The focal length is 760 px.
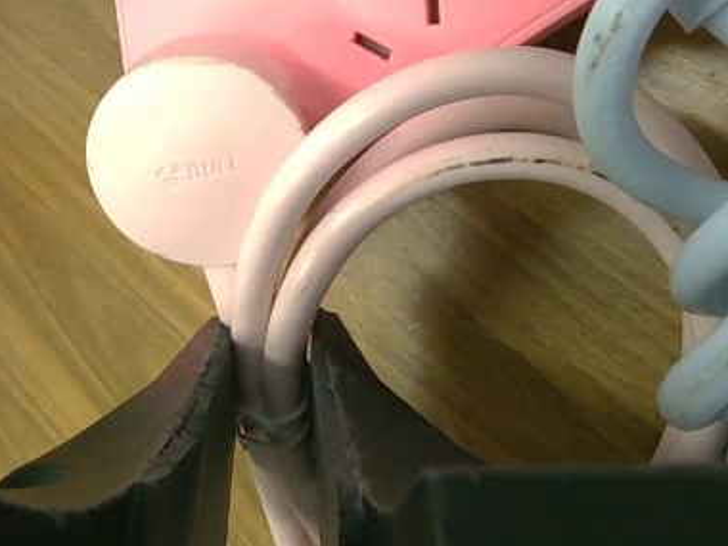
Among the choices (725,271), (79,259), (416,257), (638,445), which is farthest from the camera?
(79,259)

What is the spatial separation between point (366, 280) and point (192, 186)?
0.217ft

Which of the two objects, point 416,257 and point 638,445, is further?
point 416,257

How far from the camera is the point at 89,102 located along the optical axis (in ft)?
0.76

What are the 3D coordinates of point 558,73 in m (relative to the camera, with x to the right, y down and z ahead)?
(0.028, -0.029, 0.111)

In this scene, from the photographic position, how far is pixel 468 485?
0.04 m

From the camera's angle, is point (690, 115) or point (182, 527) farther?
point (690, 115)

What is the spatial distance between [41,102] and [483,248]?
0.16m

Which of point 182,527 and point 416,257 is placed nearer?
point 182,527

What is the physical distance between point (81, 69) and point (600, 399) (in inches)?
7.07

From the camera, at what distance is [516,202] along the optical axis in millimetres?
161

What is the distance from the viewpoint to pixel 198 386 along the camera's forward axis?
10.4cm

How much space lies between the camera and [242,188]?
4.96 inches

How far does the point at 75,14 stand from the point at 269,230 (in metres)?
0.15

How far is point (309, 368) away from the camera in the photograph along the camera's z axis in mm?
132

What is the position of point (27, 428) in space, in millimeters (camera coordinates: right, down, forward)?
(-121, 56, 266)

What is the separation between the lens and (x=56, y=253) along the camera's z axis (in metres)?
0.25

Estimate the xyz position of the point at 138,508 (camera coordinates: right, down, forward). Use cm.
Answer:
(-1.8, 1.9, 6.1)

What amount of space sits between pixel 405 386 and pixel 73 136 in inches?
5.37

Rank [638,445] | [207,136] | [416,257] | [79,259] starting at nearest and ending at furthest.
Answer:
[207,136], [638,445], [416,257], [79,259]

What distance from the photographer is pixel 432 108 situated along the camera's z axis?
0.11 meters

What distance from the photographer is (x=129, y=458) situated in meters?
0.08

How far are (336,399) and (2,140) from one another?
21.1cm
